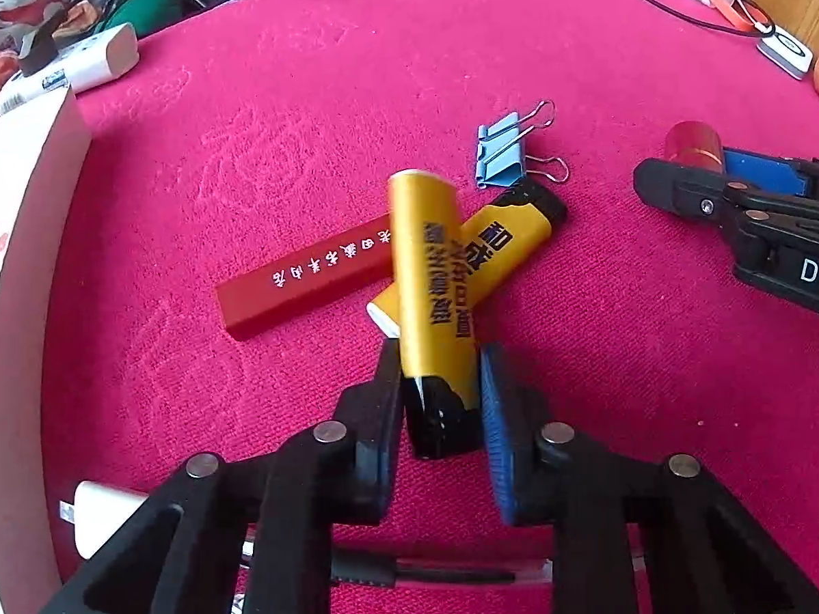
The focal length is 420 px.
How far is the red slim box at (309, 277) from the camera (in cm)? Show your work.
Actual size ~ 1.9 cm
Opposite edges: (298, 251), (321, 305)
Size in the image = sqrt((321 - 298)**2 + (305 - 251)**2) = 59 px
Distance from the camera = focal length * actual size / size in the image = 420 * 1.9 / 59 = 13.5 cm
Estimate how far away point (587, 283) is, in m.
0.148
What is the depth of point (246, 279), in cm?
12.7
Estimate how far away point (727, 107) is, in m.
0.222
